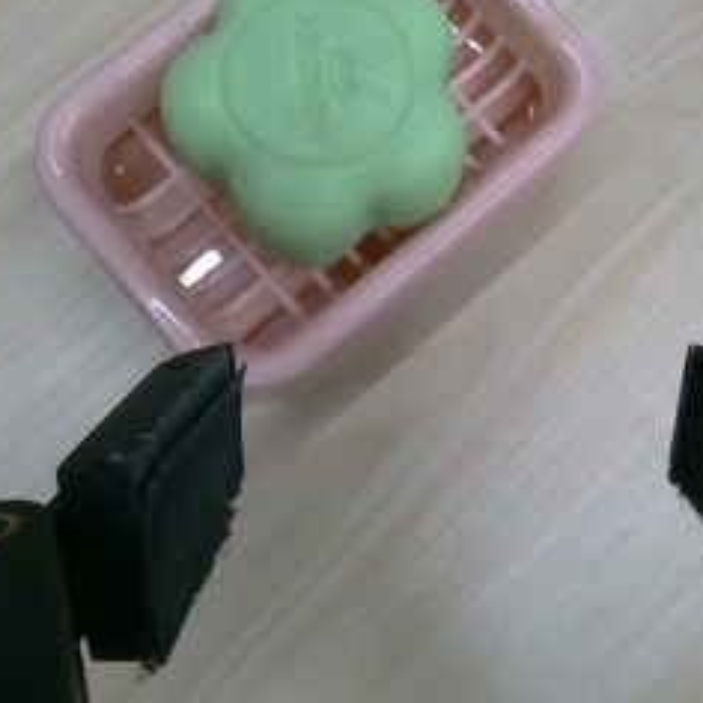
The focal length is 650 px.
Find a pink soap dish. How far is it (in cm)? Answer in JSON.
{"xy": [215, 293], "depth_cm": 16.1}
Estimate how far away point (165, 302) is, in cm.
14.1
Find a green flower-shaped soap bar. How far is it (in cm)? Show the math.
Pixel: (311, 117)
Endpoints: (165, 126), (460, 126)
Span in pixels = 460 − 165 = 295 px
Physical span ≈ 6.1 cm
Depth = focal length × physical span / span in pixels = 650 × 6.1 / 295 = 13.4 cm
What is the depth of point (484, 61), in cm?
17.0
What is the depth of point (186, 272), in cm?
16.1
